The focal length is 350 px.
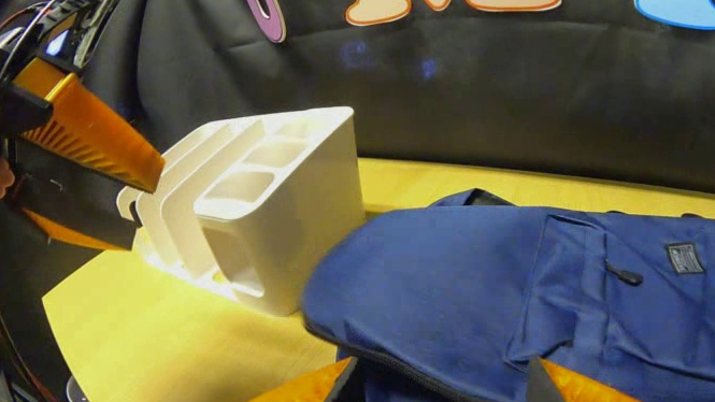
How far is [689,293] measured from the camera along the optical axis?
16.7 centimetres

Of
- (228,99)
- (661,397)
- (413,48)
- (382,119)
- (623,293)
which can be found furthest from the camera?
(228,99)

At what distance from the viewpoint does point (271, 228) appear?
12.64 inches

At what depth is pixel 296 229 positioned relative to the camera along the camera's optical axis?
0.353 meters

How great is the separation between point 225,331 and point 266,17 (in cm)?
67.0

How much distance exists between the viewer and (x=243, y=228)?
303 millimetres

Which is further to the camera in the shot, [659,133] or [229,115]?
[229,115]

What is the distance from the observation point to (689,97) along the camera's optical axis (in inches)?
12.86

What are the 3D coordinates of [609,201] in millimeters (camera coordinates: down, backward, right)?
(-4, -431, 384)

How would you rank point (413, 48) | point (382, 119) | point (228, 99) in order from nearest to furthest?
point (413, 48) < point (382, 119) < point (228, 99)

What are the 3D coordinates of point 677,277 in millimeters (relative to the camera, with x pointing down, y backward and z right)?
(72, -186, 259)

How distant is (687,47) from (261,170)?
0.629m

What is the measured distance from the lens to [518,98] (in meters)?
0.503

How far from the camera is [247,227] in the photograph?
304 millimetres

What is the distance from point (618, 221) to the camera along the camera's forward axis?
0.265m

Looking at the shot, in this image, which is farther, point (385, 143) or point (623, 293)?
point (385, 143)

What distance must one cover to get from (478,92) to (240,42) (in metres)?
0.548

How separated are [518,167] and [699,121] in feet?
1.147

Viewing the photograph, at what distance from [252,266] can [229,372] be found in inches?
5.52

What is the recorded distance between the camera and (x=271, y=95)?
2.538 feet

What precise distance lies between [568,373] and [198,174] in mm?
468

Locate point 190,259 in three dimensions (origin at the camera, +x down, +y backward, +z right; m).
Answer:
(0.088, -0.455, -0.249)

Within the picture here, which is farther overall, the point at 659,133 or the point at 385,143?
the point at 385,143
